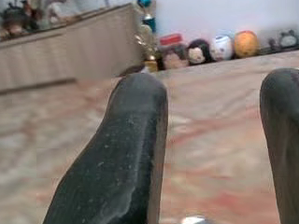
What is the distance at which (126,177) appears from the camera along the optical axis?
63mm

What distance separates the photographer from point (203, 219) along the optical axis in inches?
13.69

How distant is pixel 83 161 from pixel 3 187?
22.10 inches

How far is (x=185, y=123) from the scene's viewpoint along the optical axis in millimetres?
627

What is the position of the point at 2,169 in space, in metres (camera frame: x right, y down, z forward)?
(-0.239, 0.092, 0.656)

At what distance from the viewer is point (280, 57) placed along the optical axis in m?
0.862

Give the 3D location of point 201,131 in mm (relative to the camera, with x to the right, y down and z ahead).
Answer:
(80, 30, 587)

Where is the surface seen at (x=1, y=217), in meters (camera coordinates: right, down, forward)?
(-0.183, 0.129, 0.506)

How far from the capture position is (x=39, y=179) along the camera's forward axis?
22.56 inches

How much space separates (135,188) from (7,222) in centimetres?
47.1

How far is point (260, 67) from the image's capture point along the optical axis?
823 mm

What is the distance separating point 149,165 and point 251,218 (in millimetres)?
327

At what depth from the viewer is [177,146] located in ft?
1.834

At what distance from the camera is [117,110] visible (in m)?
0.083

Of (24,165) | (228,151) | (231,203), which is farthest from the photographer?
(24,165)

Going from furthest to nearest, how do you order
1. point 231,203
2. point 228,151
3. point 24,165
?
1. point 24,165
2. point 228,151
3. point 231,203

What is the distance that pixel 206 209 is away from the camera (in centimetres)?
40.0

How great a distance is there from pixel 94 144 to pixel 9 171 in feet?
1.996

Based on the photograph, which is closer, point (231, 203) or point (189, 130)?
point (231, 203)

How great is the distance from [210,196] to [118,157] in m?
0.369

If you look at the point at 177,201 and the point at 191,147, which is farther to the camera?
the point at 191,147

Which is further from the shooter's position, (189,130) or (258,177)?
(189,130)

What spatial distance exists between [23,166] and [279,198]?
23.59 inches
